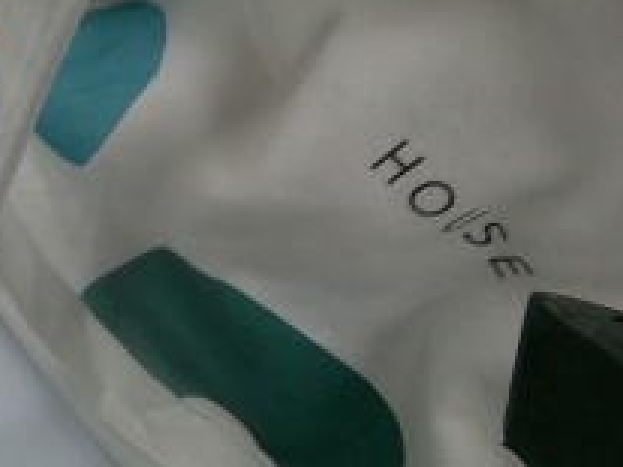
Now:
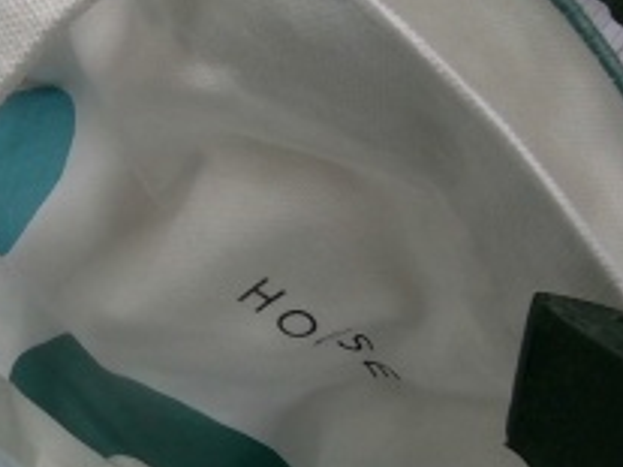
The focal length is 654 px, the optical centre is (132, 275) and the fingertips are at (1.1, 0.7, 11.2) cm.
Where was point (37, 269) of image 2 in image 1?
[122, 174]
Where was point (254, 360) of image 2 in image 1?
[372, 250]
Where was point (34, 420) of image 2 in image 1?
[104, 348]
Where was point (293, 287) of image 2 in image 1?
[435, 151]
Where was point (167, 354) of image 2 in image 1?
[274, 245]
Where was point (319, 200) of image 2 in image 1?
[482, 36]
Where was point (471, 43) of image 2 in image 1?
out of view
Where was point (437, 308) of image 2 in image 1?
[611, 160]
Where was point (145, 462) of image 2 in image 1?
[219, 402]
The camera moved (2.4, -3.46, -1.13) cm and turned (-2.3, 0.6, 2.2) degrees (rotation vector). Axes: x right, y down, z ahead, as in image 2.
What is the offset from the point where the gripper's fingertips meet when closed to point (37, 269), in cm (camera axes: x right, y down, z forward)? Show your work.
Same point in image 1: (122, 174)
Lens distortion: small
Without the rotation = (122, 174) rotated by (2.3, -0.6, -2.2) degrees = (111, 148)
Parallax in y = 148 - 269 = -121 px
Pixels from centre = 148 - 275 = -127 px
Depth = (focal length * move down - pixels from centre * move ahead) / parallax = (654 * (-3.46) - (-127) * (-1.13)) / (-121) = (-2262.84 - 143.51) / (-121) = -2406.35 / (-121) = 19.9 cm
Right of the camera = (x - centre x) * depth / focal length = (37 - 132) * 19.9 / 654 = -2.9 cm
Down from the camera = (y - centre y) * depth / focal length = (269 - 275) * 19.9 / 654 = -0.2 cm
From the fingertips = (right, down, depth) - fingertips = (-2.9, -0.2, 19.9) - (1.1, 0.7, 11.2) = (-4.0, -0.9, 8.7) cm
If I closed now, would that point be between the fingertips? no
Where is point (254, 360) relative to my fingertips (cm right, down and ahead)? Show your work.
Same point in image 1: (372, 250)
Lens distortion: small
Without the rotation = (372, 250) rotated by (2.3, -0.6, -2.2) degrees = (363, 215)
Parallax in y = 215 - 360 = -145 px
Pixels from centre = 215 - 275 = -60 px
Depth = (focal length * move down - pixels from centre * move ahead) / parallax = (654 * (-3.46) - (-60) * (-1.13)) / (-145) = (-2262.84 - 67.8) / (-145) = -2330.64 / (-145) = 16.1 cm
Right of the camera = (x - centre x) * depth / focal length = (254 - 132) * 16.1 / 654 = 3.0 cm
Down from the camera = (y - centre y) * depth / focal length = (360 - 275) * 16.1 / 654 = 2.1 cm
From the fingertips = (right, down, depth) - fingertips = (3.0, 2.1, 16.1) - (1.1, 0.7, 11.2) = (1.9, 1.4, 4.9) cm
If I closed now, would that point be between the fingertips? no
